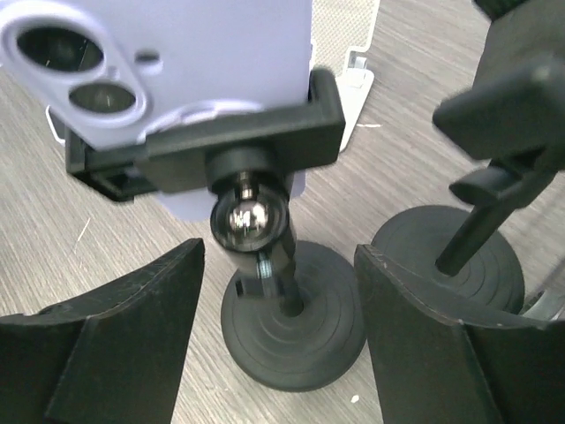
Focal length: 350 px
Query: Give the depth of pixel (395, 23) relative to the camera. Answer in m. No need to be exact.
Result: 0.40
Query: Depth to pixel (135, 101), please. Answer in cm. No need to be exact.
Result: 10
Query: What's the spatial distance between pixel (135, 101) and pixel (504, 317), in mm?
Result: 106
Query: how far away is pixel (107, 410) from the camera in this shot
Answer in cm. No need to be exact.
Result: 8
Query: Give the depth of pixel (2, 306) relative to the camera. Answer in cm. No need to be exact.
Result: 30
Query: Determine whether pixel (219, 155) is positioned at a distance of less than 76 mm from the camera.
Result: Nope.
